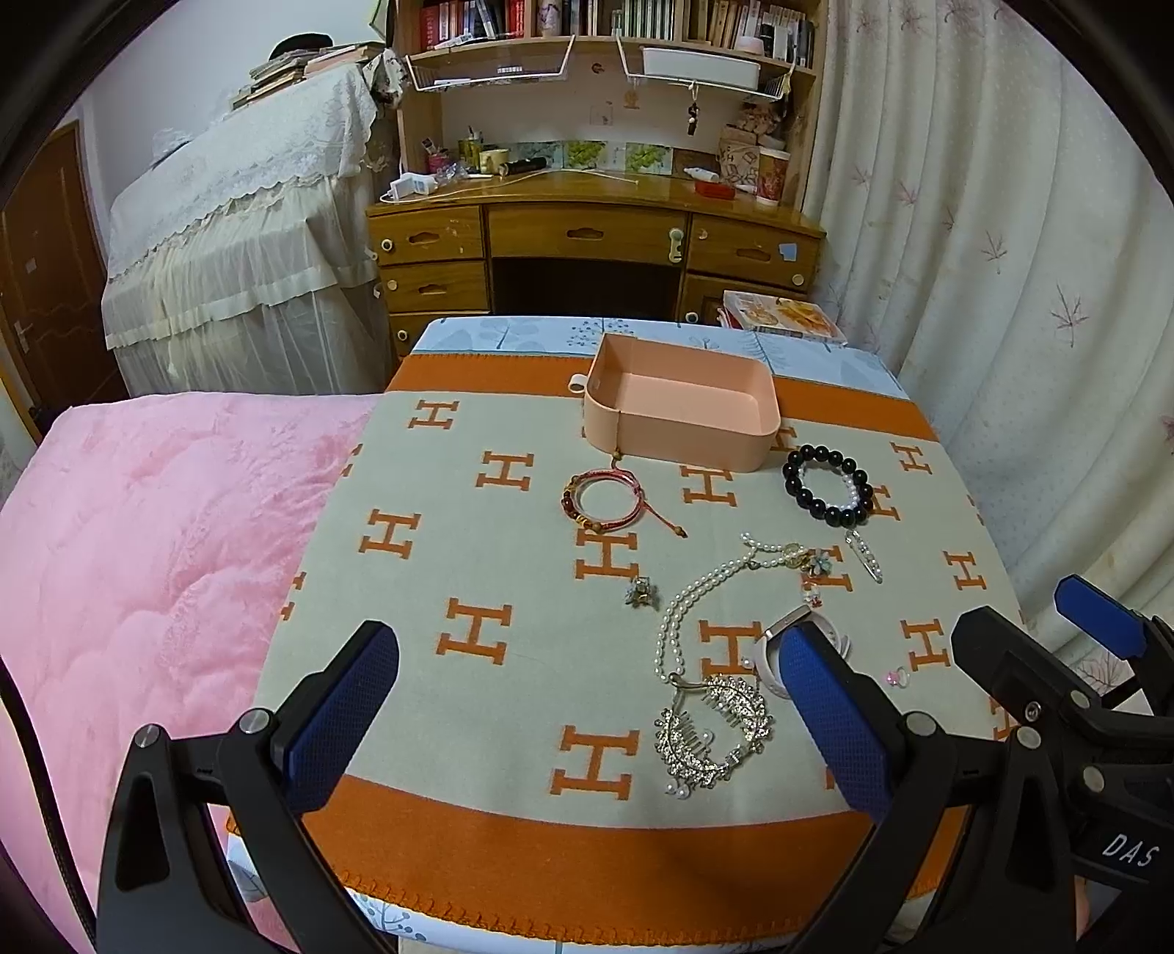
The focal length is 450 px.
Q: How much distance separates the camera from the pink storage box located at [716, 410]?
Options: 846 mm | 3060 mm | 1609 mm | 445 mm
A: 445 mm
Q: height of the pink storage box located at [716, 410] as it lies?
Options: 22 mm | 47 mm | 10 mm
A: 47 mm
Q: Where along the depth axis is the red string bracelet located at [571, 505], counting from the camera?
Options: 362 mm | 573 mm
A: 362 mm
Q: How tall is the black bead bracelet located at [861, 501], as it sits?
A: 17 mm
